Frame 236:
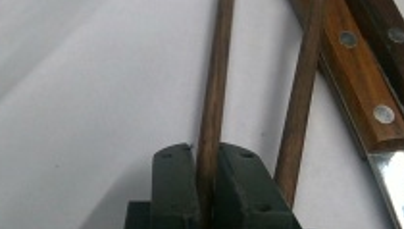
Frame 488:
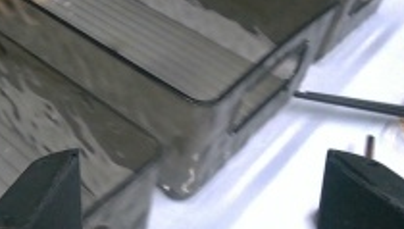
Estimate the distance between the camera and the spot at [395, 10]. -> about 45.5 centimetres
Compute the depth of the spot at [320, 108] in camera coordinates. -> about 32.2 centimetres
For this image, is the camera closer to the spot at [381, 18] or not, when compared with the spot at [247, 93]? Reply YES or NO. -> NO
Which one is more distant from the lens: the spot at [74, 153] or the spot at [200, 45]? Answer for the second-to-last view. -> the spot at [200, 45]
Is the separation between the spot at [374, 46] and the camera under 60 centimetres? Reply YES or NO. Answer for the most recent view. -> YES
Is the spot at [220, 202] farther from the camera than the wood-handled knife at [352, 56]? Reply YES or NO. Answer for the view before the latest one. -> NO
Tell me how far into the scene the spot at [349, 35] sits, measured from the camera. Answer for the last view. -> about 40.8 centimetres
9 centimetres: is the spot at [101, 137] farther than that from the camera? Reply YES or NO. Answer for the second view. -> YES
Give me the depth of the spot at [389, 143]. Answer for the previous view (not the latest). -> about 12.2 centimetres
